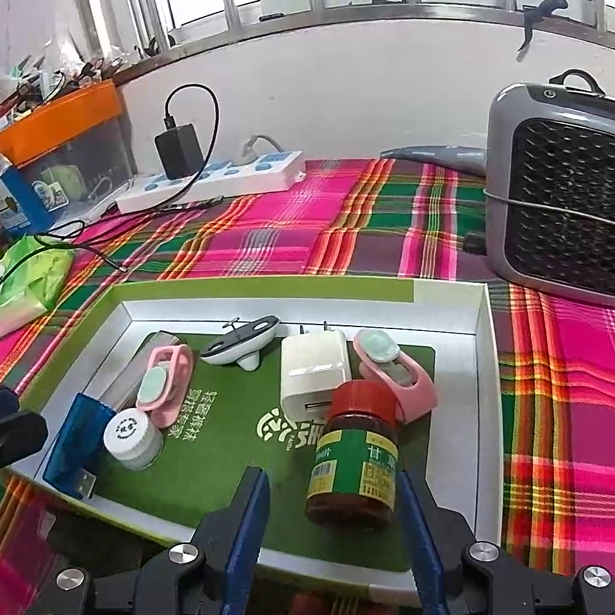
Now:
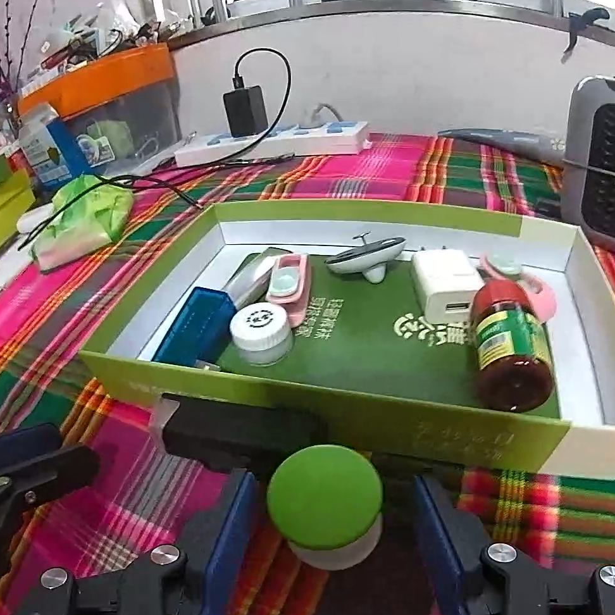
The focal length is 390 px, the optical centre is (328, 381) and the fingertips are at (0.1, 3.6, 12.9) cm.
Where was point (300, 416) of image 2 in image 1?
[133, 546]
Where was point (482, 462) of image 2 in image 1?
[308, 590]
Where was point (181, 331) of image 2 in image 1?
[66, 441]
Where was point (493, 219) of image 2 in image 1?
[383, 284]
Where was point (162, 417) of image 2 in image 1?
[45, 528]
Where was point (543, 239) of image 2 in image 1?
[443, 301]
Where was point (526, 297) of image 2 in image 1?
[392, 395]
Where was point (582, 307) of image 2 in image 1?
[481, 385]
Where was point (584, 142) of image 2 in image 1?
[504, 169]
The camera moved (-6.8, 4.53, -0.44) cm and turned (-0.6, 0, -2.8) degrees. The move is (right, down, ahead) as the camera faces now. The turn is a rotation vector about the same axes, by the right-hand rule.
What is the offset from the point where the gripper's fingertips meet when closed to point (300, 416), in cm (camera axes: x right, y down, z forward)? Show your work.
Same point in image 1: (133, 546)
Lens distortion: too large to triangulate
Depth: about 13.1 cm
Right of the camera = (x - centre x) * depth / focal length = (300 - 328) * 13.1 / 390 = -0.9 cm
Down from the camera = (y - centre y) * depth / focal length = (416 - 381) * 13.1 / 390 = 1.2 cm
Offset = (right, down, depth) - fingertips = (-0.9, 1.2, 13.1) - (0.1, 3.6, 12.9) = (-1.0, -2.4, 0.2) cm
Is that point where the fingertips would close? no
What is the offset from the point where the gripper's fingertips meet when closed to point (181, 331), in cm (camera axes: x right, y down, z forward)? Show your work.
Same point in image 1: (66, 441)
Lens distortion: too large to triangulate
Depth: about 17.3 cm
Right of the camera: about -6.9 cm
Down from the camera: about -2.3 cm
Offset = (right, down, depth) - fingertips = (-6.9, -2.3, 17.3) - (0.1, 3.6, 12.9) = (-7.0, -5.9, 4.4) cm
Is that point where the fingertips would close? no
